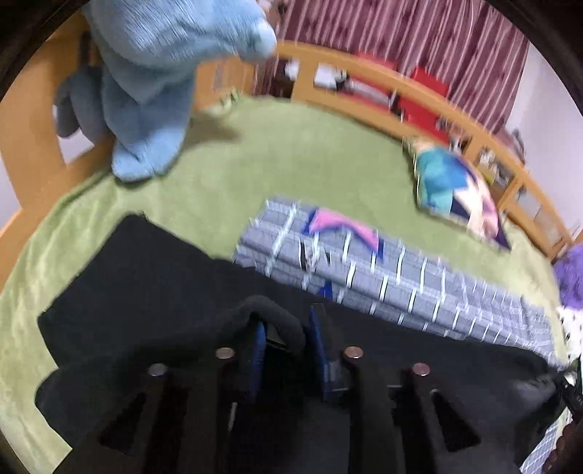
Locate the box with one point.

Box not visible

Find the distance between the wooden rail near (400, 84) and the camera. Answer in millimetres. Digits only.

498

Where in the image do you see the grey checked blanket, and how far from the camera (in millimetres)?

(400, 281), 249 millimeters

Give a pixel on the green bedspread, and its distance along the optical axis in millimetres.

(291, 164), 423 millimeters

